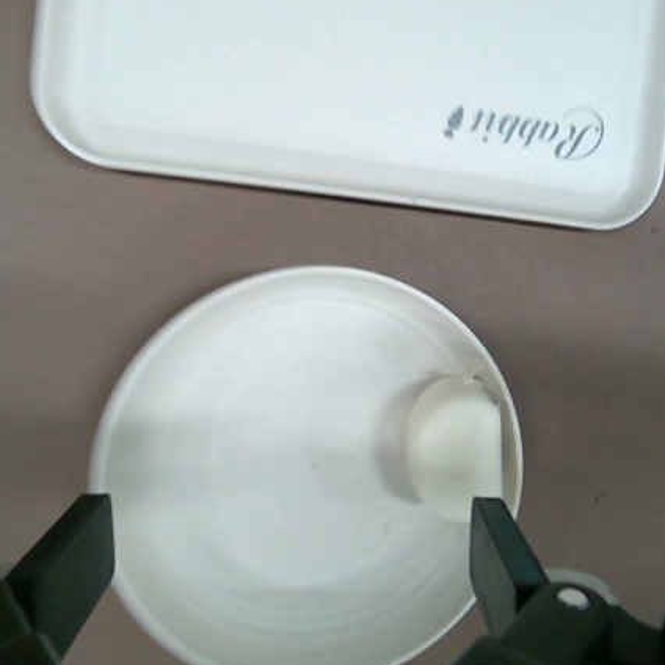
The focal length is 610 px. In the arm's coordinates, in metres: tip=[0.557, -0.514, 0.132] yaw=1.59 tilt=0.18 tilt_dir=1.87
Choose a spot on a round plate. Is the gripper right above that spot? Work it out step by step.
Round plate: pixel (281, 548)
Where the gripper would land: (261, 423)
Gap right in the image ~ 0.008 m
Gap up in the image ~ -0.063 m
Image right, in the arm's axes = (cos(yaw), sin(yaw)) = (cos(1.59), sin(1.59)) = (-0.019, 1.000)
Image up, in the arm's axes = (-sin(yaw), cos(yaw)) = (-1.000, -0.019)
Move = gap right * image right + gap up * image up = 0.008 * (-0.019, 1.000) + (-0.063) * (-1.000, -0.019) = (0.063, 0.009) m
New position = tip + move = (0.557, -0.514) + (0.063, 0.009) = (0.620, -0.505) m
Length of the move = sqrt(0.063**2 + 0.009**2) = 0.064 m
Lined up (within 0.02 m)? 0.064 >= 0.02, so no
